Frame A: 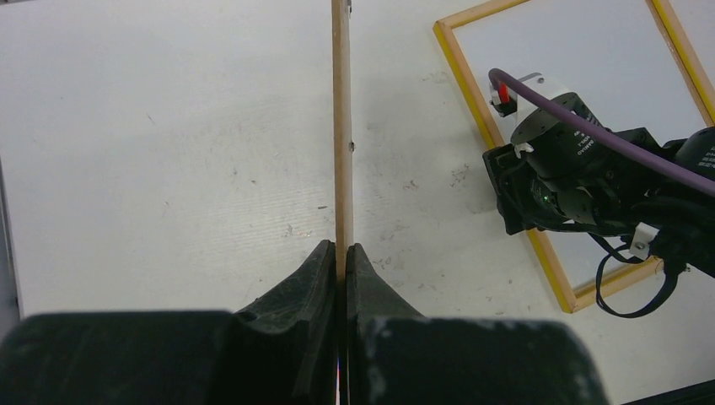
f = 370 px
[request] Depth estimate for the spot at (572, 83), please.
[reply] roughly 52.6 centimeters
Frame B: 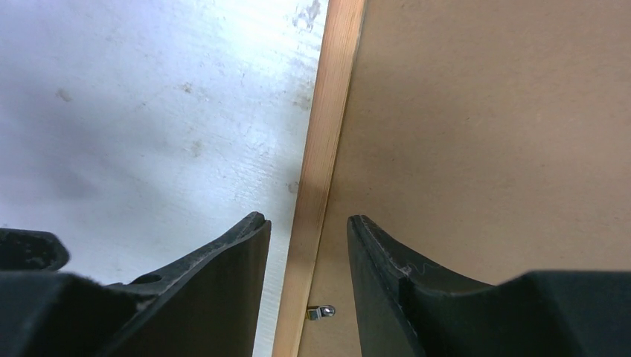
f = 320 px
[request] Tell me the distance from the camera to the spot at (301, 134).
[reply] roughly 17.0 centimeters
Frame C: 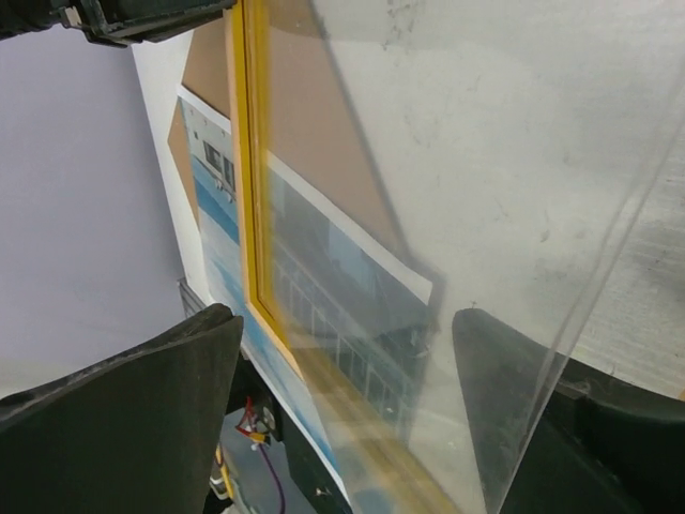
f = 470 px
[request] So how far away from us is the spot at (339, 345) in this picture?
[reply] roughly 35.3 centimeters
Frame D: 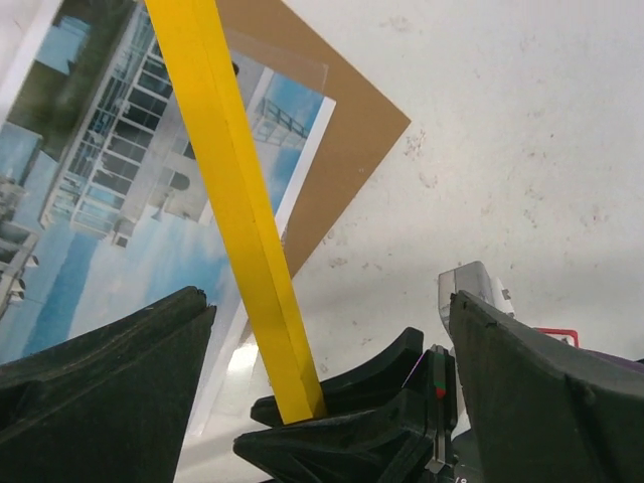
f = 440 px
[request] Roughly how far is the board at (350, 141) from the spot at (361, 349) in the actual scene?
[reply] roughly 24.4 centimeters
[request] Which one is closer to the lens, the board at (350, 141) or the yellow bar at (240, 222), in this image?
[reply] the yellow bar
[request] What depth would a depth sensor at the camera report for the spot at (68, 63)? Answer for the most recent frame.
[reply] roughly 43.6 centimeters
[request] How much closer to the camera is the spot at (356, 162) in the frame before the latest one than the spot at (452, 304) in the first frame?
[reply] 22.0 centimeters
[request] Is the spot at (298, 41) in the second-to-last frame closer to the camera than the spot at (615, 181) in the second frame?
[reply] no
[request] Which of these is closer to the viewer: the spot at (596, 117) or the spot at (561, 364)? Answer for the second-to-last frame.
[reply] the spot at (596, 117)
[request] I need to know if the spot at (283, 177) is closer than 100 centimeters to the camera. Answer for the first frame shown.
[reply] yes
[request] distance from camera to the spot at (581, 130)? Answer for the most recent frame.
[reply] roughly 58.0 centimeters
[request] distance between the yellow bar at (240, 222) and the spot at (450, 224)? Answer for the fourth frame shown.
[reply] roughly 39.0 centimeters
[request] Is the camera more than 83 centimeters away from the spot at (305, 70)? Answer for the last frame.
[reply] no
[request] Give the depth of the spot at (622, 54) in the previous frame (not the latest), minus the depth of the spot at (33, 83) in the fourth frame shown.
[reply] -29.4 centimeters
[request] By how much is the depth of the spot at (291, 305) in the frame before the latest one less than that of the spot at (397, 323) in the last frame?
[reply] 11.2 centimeters
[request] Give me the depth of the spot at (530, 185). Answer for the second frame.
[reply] roughly 15.9 centimeters
